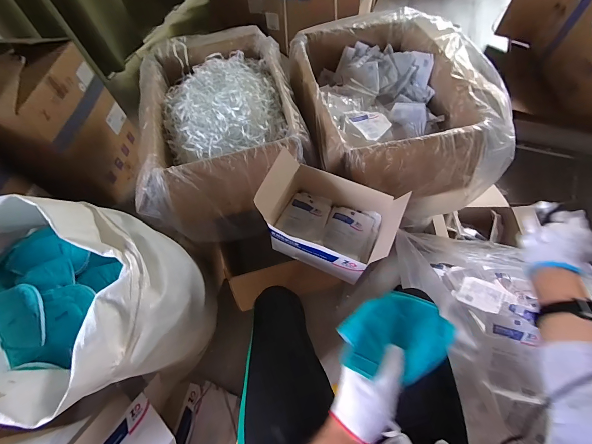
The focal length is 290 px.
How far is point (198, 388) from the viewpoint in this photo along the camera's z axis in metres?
0.97

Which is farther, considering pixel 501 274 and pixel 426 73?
pixel 426 73

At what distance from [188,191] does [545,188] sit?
1749 mm

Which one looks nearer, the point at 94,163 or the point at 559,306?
the point at 559,306

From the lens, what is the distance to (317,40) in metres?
1.06

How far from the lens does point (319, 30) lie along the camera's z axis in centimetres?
103.9

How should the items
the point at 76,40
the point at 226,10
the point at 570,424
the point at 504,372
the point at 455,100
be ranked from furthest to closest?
the point at 226,10
the point at 76,40
the point at 455,100
the point at 504,372
the point at 570,424

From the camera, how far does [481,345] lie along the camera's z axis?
74.1 cm

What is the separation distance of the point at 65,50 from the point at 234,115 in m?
0.82

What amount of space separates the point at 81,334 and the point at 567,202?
201.5 cm

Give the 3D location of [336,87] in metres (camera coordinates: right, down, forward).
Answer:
(0.148, -0.492, 1.046)

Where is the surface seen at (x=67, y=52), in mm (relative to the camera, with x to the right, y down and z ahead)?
(-884, -654, 1103)

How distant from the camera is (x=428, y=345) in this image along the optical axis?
1.178ft

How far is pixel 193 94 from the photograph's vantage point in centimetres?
91.9

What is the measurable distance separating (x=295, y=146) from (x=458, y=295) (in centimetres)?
65.1

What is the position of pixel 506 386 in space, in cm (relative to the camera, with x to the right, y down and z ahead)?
(51.3, 40.0, 69.5)

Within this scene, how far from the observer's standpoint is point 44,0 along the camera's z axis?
1377 mm

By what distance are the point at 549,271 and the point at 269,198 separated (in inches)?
21.33

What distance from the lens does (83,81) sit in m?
1.18

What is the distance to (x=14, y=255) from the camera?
0.57m

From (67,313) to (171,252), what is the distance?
8.70 inches

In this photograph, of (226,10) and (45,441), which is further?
(226,10)

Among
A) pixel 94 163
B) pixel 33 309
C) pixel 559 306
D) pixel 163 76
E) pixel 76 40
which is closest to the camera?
pixel 559 306
